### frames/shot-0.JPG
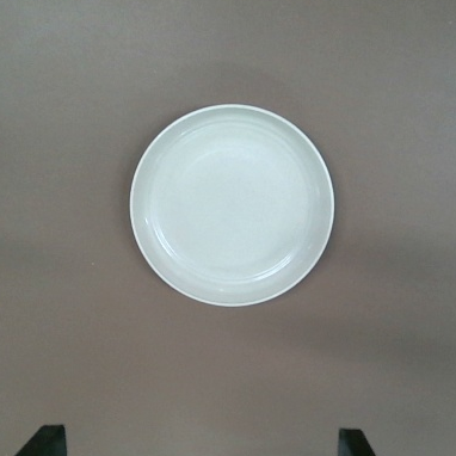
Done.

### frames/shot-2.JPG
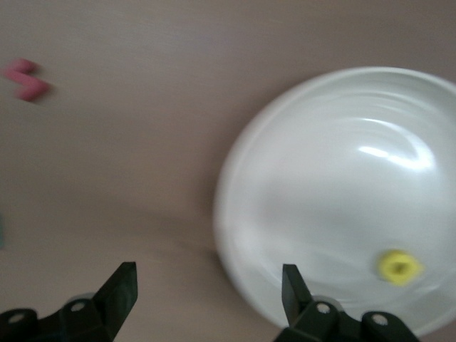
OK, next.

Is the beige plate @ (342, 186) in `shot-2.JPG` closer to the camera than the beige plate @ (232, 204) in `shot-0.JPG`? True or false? True.
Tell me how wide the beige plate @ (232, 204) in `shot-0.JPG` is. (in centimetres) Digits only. 20.0
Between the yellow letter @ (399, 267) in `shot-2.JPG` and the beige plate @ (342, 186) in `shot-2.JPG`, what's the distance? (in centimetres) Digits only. 7.8
